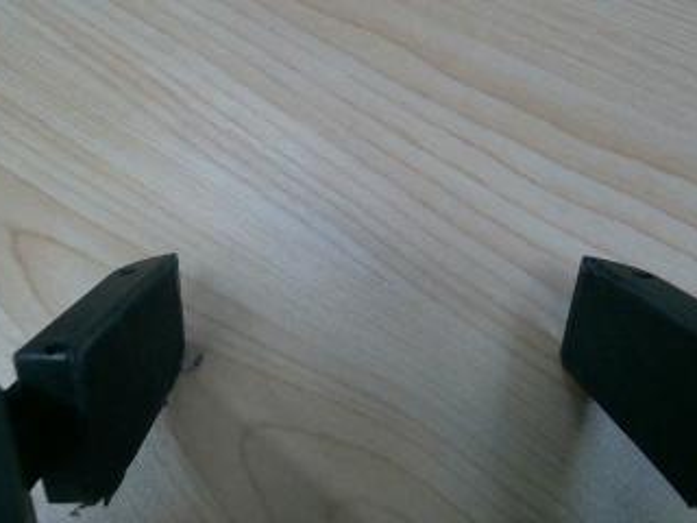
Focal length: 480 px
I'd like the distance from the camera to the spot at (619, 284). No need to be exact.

8 cm.

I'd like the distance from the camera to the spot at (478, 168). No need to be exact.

13 cm.

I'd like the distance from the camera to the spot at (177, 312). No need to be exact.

9 cm.

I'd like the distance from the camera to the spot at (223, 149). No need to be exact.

13 cm.

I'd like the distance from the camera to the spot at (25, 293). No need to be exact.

11 cm.

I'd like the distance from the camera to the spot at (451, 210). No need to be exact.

12 cm.

